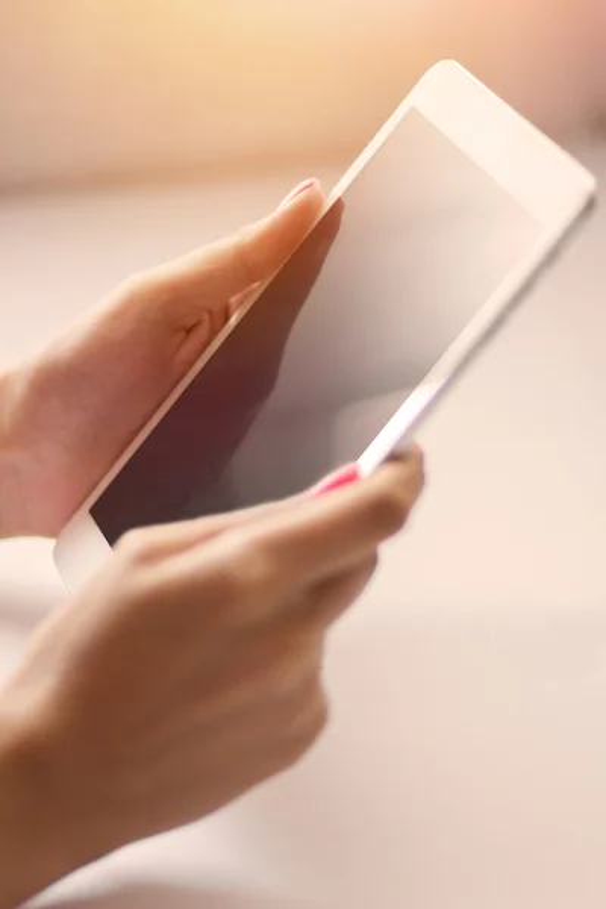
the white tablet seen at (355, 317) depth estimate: 18.2 inches
